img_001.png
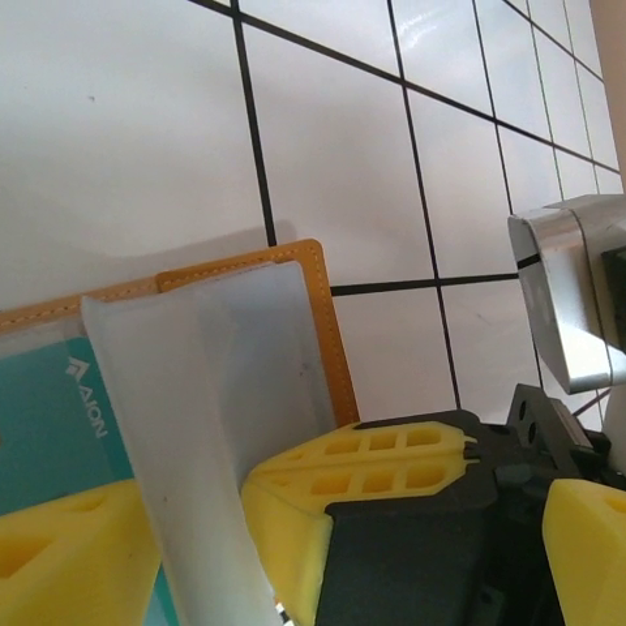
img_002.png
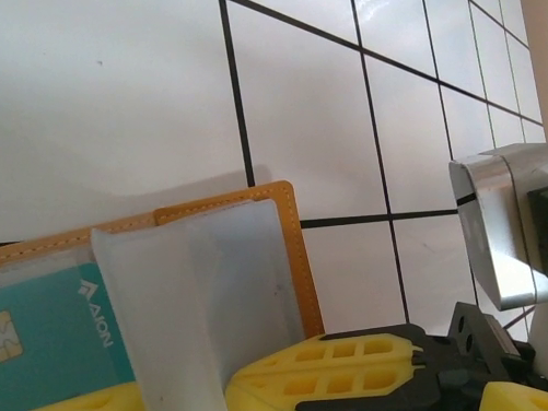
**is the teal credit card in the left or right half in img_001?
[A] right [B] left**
[B] left

